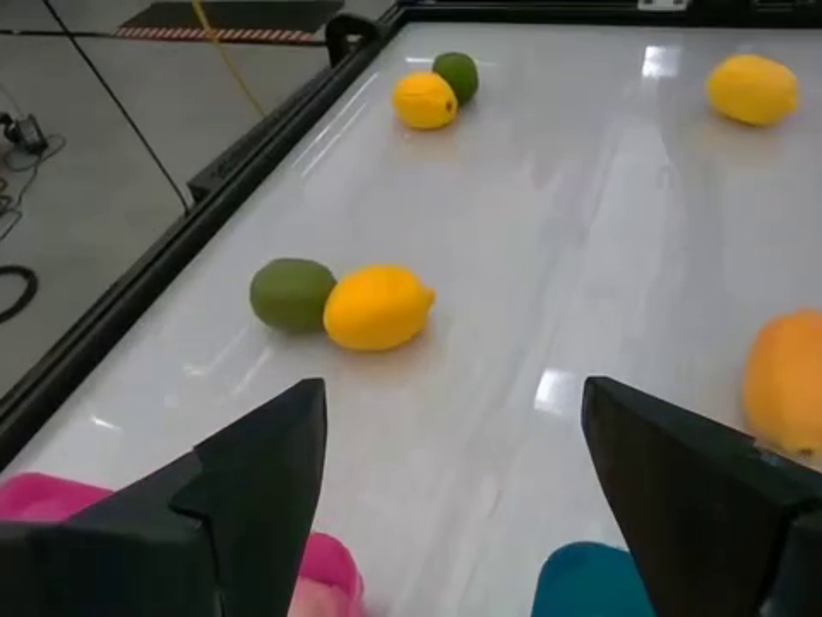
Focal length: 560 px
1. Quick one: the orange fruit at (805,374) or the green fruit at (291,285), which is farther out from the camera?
The more distant is the green fruit.
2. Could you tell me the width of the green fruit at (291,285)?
Somewhere near 0.049 metres.
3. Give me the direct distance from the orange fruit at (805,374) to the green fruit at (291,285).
Just about 0.285 metres.
